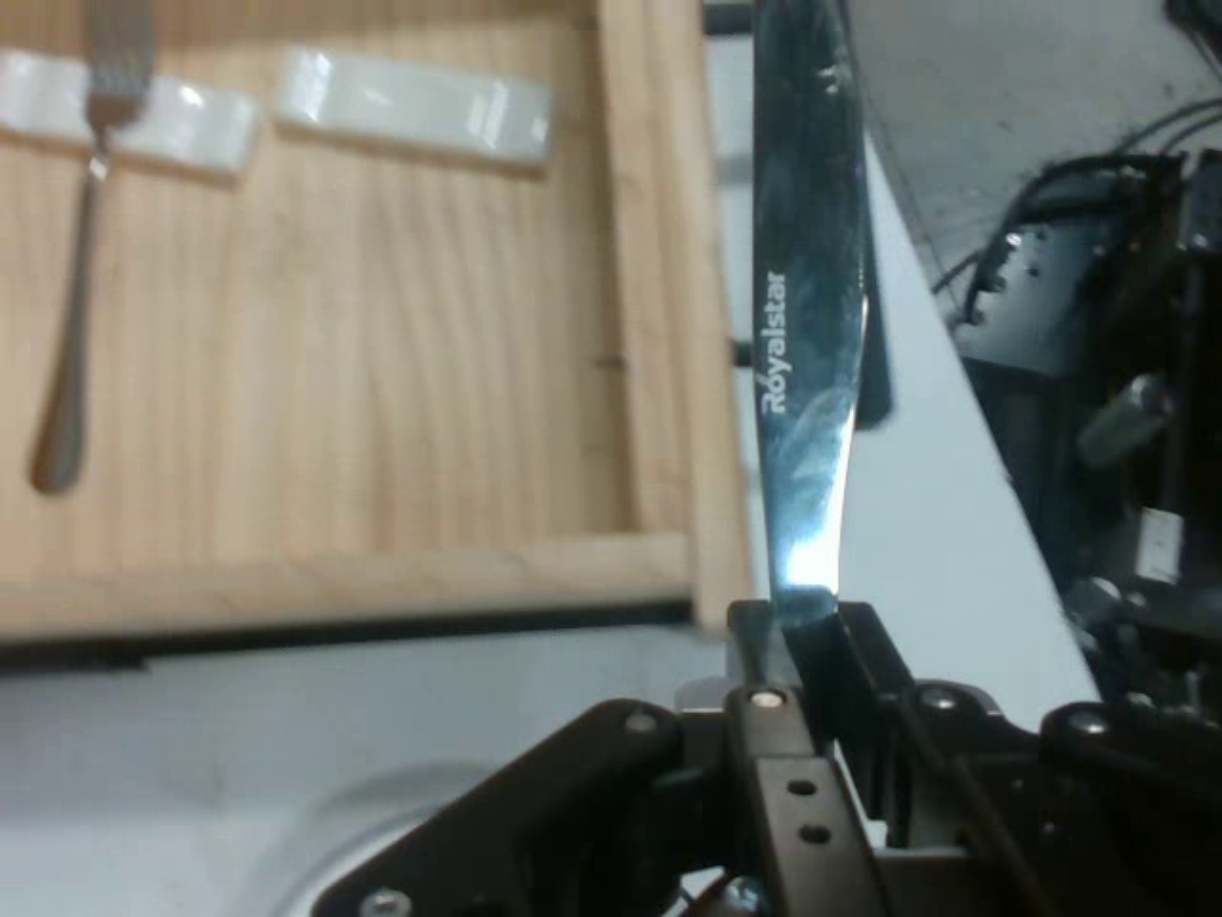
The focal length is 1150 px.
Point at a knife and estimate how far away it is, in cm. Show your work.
Position in the image: (802, 344)
Edge pixels: (753, 311), (865, 311)
Size in the image = 865 - 753 = 112 px
Physical size ≈ 1.7 cm
Distance = focal length · physical size / size in the image = 1150 · 1.7 / 112 = 17.5 cm
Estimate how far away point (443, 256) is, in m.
0.464
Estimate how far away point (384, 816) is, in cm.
41.4
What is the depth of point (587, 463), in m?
0.437
